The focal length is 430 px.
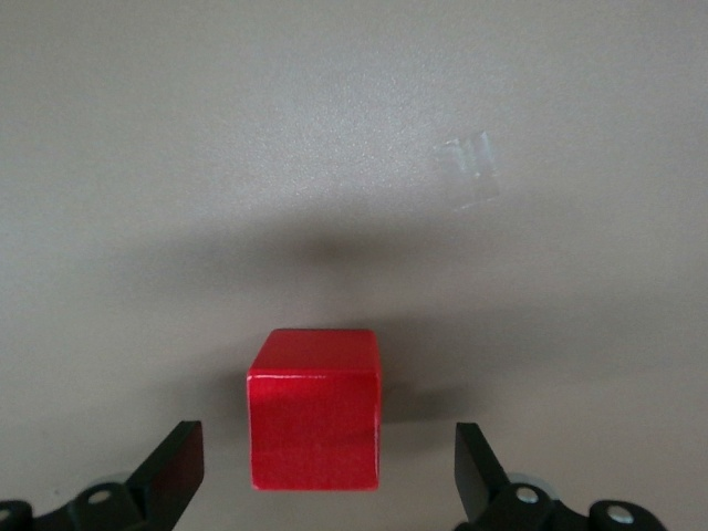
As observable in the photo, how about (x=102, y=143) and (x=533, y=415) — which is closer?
(x=102, y=143)

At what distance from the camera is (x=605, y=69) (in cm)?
18.0

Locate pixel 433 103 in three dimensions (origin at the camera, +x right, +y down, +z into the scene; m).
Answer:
(0.032, -0.071, 0.181)

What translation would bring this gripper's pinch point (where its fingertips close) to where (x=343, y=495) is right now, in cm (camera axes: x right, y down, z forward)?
(0.3, 5.0, 4.8)

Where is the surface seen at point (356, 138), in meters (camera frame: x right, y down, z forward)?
(0.000, -0.056, 0.183)

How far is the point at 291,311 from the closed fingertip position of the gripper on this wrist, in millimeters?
57

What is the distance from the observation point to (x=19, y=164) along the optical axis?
0.596 feet

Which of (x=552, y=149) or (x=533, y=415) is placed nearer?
(x=552, y=149)

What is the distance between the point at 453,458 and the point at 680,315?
127 millimetres

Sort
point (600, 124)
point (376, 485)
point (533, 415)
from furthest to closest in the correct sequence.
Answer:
1. point (533, 415)
2. point (600, 124)
3. point (376, 485)

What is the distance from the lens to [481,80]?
0.180 meters

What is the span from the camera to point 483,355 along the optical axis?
201 millimetres

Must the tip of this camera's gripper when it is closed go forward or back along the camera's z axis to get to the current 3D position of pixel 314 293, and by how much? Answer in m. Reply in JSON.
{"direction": "forward", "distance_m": 0.030}

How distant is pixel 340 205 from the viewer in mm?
187

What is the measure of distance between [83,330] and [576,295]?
227mm

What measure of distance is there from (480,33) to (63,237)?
0.199 m

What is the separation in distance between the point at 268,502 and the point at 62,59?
22.0 cm

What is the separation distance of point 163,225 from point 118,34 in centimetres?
7.9

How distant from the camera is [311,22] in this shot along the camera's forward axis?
17.5cm

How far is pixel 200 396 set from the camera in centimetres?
20.2

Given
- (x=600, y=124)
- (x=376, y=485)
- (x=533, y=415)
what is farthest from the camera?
(x=533, y=415)

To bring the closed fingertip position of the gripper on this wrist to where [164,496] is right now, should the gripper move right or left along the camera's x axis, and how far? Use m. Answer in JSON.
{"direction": "left", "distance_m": 0.044}

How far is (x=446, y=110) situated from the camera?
0.595 feet

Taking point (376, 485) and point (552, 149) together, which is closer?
point (376, 485)

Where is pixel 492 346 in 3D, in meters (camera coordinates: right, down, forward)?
(0.063, 0.036, 0.200)

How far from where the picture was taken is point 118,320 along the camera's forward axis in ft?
0.638

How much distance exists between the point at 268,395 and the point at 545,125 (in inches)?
6.25
